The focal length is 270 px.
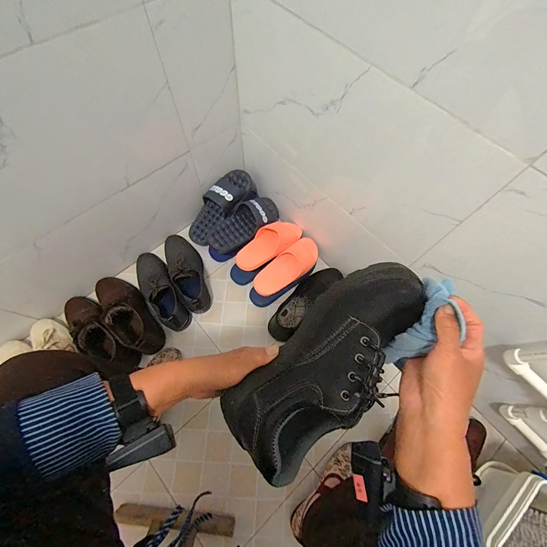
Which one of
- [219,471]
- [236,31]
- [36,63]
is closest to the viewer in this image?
[36,63]

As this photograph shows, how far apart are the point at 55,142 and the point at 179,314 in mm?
454

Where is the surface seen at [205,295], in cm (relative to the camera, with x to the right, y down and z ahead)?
(-19.7, 6.4, 79.4)

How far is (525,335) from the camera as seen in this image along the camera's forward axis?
1.612 feet

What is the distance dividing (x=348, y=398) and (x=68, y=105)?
0.640 metres

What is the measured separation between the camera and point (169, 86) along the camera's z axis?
1.847 ft

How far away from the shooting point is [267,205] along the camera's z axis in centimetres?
90.3

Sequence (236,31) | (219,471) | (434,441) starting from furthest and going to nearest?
1. (219,471)
2. (236,31)
3. (434,441)

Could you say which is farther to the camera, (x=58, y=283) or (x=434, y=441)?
(x=58, y=283)

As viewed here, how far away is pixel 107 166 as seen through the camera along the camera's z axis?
602mm

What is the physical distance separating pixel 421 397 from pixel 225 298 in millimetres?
662

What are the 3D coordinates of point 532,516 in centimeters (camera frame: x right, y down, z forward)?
(50.0, 46.9, 52.8)

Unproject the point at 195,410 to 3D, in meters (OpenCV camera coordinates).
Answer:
(-0.208, 0.368, 0.732)

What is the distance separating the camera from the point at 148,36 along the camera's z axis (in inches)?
18.75

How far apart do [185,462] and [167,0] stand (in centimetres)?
97.5

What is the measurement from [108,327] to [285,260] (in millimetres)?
496

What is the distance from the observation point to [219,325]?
82.5 cm

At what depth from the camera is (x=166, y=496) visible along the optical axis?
675 millimetres

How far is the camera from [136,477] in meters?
0.687

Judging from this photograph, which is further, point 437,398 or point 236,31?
point 236,31

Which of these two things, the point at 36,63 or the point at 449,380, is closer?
the point at 449,380

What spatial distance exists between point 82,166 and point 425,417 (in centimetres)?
71.7

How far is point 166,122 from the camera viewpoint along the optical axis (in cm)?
61.8
